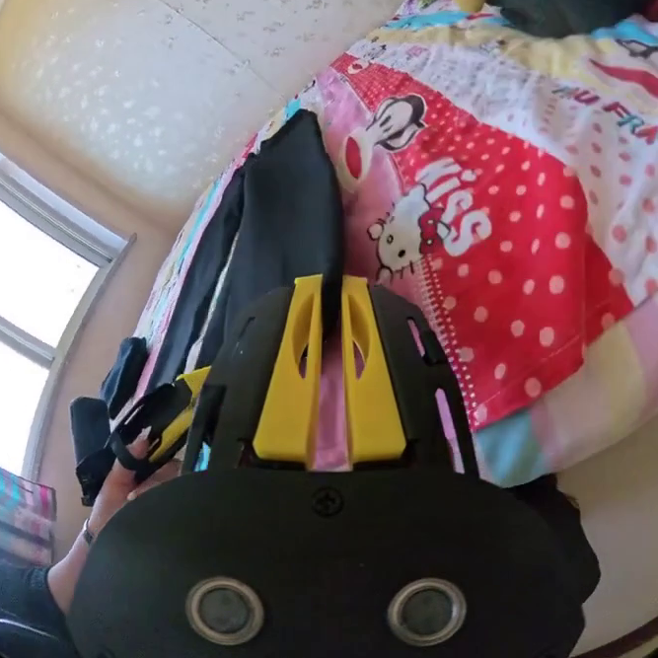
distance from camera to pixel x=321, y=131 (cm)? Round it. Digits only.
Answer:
61
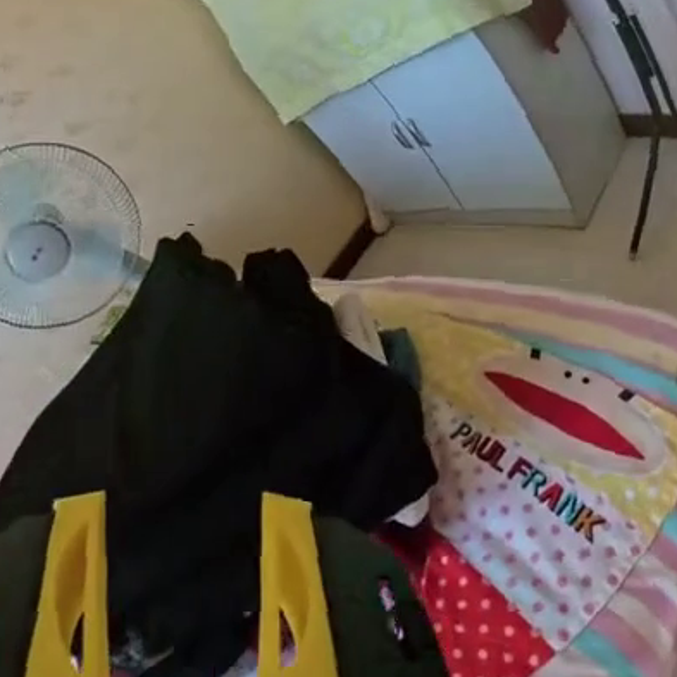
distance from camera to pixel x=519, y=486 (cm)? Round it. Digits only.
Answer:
38
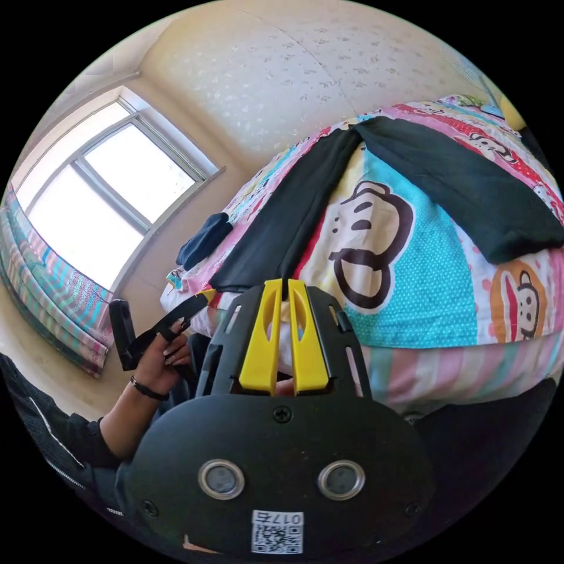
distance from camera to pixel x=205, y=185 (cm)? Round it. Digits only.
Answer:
138
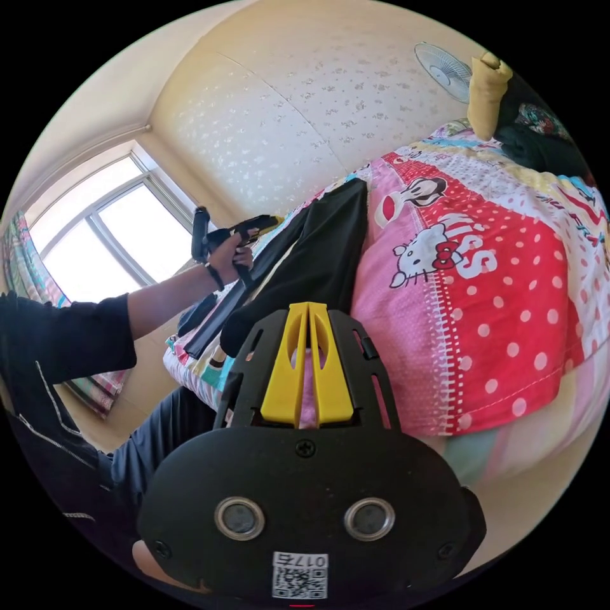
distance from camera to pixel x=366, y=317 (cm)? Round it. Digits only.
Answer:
17
